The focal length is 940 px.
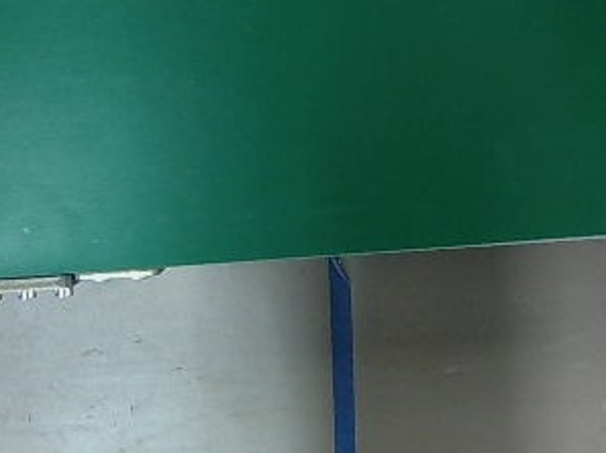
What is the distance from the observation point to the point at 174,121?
1.186 ft

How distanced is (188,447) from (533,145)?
8.39 inches

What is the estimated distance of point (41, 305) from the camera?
436 mm

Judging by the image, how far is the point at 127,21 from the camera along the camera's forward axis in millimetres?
358

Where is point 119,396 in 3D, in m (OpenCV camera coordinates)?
(-0.087, 0.081, 0.442)

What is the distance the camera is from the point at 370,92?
1.187ft

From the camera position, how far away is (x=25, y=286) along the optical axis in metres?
0.365

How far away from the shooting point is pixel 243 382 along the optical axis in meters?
0.442

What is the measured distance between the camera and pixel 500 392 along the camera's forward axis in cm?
44.6

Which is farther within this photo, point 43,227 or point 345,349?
point 345,349

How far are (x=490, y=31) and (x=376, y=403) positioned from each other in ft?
0.595

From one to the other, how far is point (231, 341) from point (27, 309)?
9.6 cm

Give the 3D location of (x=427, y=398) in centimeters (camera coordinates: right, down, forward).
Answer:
(5.9, 8.2, 44.5)

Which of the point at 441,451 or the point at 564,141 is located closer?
the point at 564,141

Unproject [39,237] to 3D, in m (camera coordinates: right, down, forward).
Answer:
(-0.102, 0.004, 0.364)

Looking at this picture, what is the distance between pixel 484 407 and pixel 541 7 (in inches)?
7.42

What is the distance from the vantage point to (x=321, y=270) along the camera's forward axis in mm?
437

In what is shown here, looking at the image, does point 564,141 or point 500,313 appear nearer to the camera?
point 564,141

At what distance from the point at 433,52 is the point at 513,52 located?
3.0 centimetres

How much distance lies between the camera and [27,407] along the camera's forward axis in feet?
1.447

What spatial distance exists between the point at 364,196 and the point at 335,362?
109mm
